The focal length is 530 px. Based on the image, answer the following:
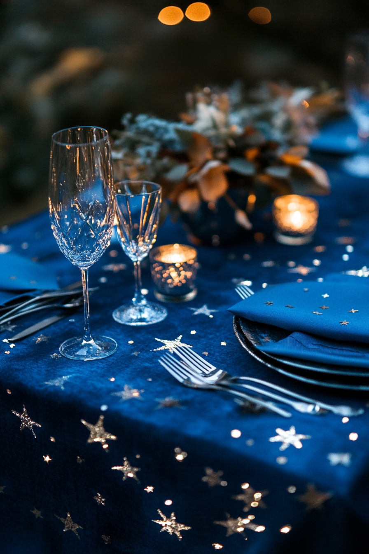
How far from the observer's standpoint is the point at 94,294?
37.5 inches

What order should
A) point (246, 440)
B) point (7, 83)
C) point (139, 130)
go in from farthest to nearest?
1. point (7, 83)
2. point (139, 130)
3. point (246, 440)

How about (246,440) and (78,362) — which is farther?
(78,362)

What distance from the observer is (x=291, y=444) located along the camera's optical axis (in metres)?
0.57

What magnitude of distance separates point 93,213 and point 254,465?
0.39m

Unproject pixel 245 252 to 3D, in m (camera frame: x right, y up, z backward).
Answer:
(0.13, 0.05, -1.11)

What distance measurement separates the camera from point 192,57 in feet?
11.5

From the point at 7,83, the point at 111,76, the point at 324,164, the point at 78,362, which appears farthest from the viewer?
the point at 111,76

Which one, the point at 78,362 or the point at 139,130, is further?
the point at 139,130

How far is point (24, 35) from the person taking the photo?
2.74 metres

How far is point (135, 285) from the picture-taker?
2.97ft

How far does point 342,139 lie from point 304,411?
1.22m

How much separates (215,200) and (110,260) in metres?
0.25

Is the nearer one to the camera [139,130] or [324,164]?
[139,130]

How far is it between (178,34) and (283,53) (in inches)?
27.9

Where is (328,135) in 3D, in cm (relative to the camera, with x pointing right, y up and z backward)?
(46, 45, -167)

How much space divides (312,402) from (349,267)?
1.50ft

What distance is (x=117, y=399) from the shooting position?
662mm

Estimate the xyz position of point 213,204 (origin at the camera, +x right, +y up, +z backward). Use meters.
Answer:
(0.06, 0.15, -1.08)

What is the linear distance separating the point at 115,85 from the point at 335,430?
2.97m

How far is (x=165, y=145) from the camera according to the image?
110cm

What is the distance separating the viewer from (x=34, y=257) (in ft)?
3.66

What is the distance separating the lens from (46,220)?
1308 millimetres
